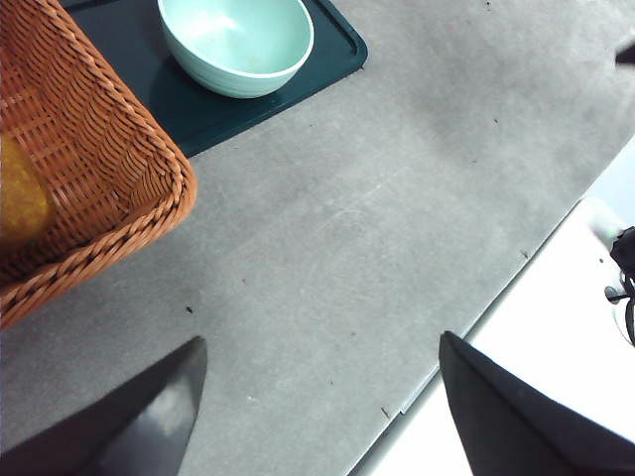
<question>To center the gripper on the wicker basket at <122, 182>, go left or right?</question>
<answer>left</answer>
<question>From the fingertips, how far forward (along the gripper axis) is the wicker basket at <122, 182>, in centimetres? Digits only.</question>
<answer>19.1</answer>
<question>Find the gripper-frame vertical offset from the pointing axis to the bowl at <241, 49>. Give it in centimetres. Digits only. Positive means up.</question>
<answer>+8.9</answer>
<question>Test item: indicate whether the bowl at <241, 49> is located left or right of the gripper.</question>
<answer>left</answer>
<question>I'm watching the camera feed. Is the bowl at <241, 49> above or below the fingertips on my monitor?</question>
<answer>above</answer>
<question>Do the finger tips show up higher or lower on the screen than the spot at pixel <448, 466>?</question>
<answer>higher</answer>
